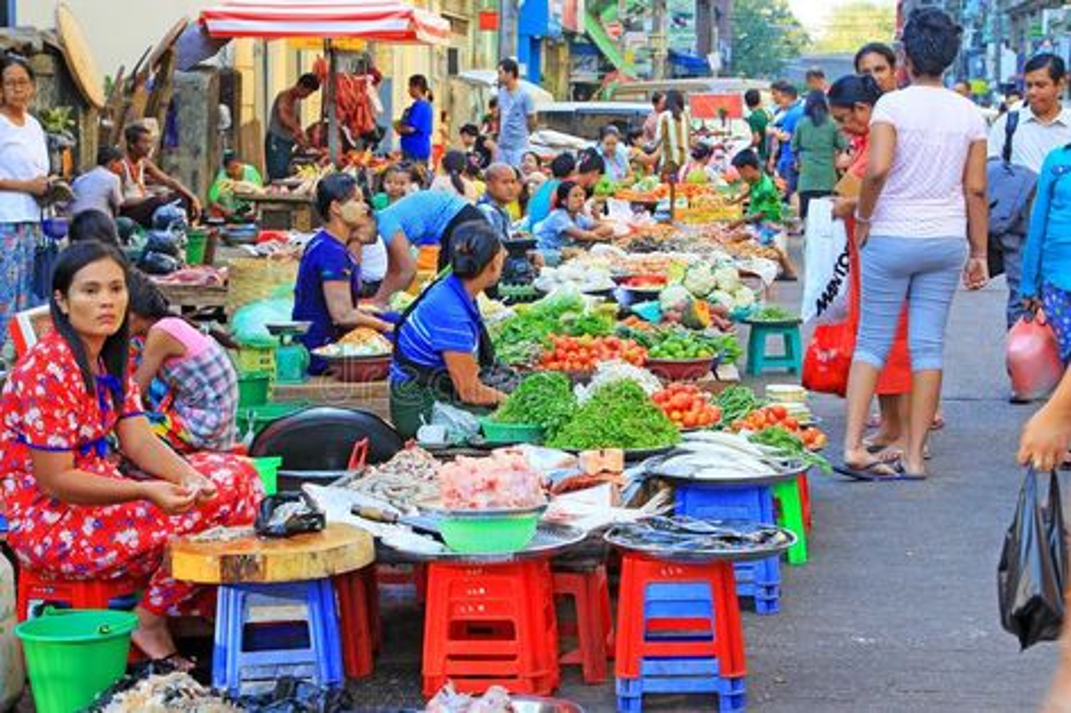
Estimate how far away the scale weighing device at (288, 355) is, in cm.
1415.9
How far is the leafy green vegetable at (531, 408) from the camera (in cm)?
1212.5
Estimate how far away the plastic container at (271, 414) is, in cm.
1305.2
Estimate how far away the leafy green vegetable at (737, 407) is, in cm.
1334.5
